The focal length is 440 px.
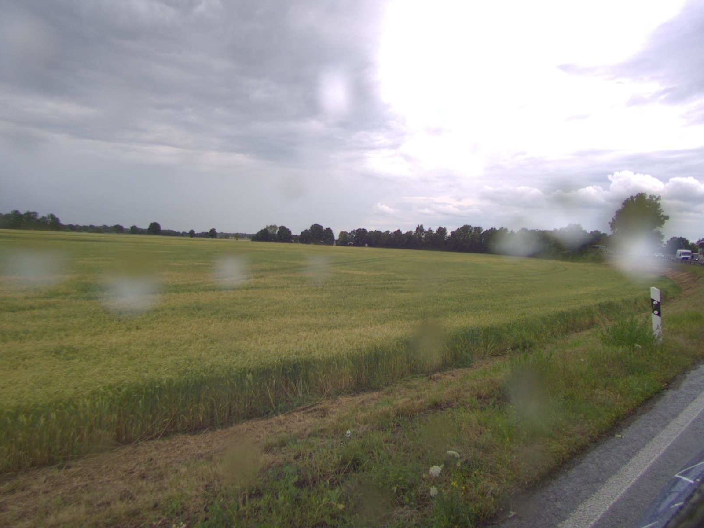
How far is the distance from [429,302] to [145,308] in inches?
403

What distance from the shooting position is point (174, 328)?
9913 millimetres

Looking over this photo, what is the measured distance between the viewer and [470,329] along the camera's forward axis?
34.7ft

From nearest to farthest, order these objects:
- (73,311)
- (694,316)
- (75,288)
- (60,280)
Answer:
(694,316) < (73,311) < (75,288) < (60,280)

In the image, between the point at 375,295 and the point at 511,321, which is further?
the point at 375,295

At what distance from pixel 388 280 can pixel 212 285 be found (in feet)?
37.4

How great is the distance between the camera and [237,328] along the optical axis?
10245 mm

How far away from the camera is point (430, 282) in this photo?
28.8 metres

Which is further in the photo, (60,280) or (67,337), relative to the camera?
(60,280)

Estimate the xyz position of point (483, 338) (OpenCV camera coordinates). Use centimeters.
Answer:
(323, 176, 1083)

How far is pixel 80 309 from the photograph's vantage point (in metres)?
12.1

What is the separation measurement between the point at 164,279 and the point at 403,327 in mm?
16213

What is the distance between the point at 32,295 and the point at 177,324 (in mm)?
8233

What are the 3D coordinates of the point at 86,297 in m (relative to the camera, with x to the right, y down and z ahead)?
(-9.61, 1.16, 15.51)

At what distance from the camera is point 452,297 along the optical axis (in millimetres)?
19538

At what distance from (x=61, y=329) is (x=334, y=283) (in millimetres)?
15737

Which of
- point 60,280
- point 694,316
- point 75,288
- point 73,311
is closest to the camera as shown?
point 694,316

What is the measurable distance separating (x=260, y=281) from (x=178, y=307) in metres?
10.2

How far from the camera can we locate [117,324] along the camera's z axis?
396 inches

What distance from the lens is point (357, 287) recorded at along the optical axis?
22.6 meters

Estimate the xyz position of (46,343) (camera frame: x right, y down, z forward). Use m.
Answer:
(-5.61, 1.41, 7.87)

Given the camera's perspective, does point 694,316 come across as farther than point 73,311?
No

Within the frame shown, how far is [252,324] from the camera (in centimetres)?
1073
